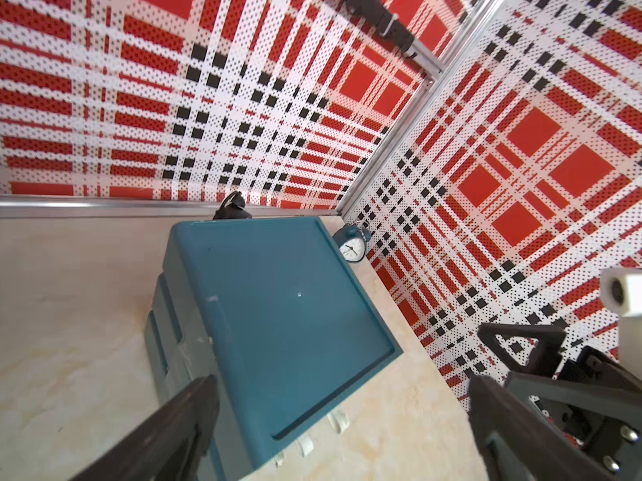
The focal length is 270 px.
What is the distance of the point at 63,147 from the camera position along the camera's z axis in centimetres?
44.6

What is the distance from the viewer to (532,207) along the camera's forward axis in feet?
1.78

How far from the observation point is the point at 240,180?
26.05 inches

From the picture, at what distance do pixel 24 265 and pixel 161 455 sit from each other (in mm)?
468

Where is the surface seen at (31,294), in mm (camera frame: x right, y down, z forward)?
(-364, 63, 371)

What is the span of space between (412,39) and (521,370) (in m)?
0.55

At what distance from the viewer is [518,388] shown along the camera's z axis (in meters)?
0.18

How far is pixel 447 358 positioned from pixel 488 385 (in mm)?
728

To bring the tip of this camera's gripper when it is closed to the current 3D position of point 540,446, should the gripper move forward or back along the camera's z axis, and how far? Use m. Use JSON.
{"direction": "back", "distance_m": 0.035}

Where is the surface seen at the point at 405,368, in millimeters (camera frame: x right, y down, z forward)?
(193, 270, 600)

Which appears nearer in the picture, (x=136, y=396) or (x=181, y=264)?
(x=181, y=264)

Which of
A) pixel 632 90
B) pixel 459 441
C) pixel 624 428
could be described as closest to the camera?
pixel 624 428

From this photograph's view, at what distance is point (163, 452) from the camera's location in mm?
75

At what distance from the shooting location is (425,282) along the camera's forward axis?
0.73 m

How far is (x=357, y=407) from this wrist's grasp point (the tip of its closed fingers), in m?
0.46

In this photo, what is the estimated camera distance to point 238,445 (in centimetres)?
19.5

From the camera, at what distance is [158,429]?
0.07 m

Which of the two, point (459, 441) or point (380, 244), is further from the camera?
point (380, 244)

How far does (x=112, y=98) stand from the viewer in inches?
16.64

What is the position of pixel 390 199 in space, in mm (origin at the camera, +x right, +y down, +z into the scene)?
(213, -115, 799)

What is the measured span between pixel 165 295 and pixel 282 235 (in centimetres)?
13.4

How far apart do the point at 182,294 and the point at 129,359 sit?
0.20m

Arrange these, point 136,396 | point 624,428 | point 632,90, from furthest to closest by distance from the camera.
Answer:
point 632,90 → point 136,396 → point 624,428

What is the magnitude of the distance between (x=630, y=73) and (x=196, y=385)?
0.74 m

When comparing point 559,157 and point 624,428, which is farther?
point 559,157

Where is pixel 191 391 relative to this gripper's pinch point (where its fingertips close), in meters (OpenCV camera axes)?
(-0.048, -0.005, -0.007)

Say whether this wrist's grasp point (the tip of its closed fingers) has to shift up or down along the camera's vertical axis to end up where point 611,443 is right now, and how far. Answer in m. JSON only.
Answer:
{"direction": "down", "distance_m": 0.071}
